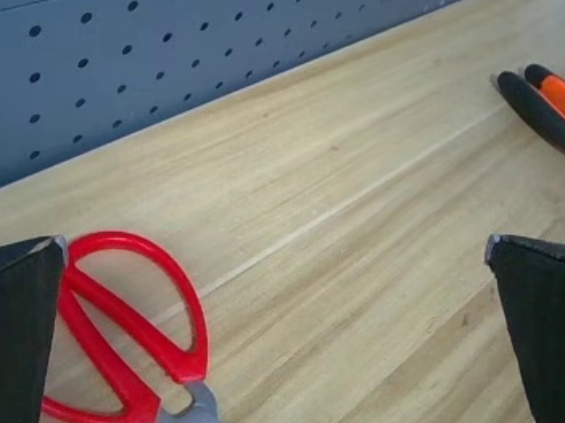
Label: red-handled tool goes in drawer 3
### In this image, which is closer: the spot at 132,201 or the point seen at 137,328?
the point seen at 137,328

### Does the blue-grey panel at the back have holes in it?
Yes, it does

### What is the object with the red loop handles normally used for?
It is normally used for cutting things.

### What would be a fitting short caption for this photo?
Hand tools on a wooden workbench

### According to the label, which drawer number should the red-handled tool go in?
It should go in drawer 3.

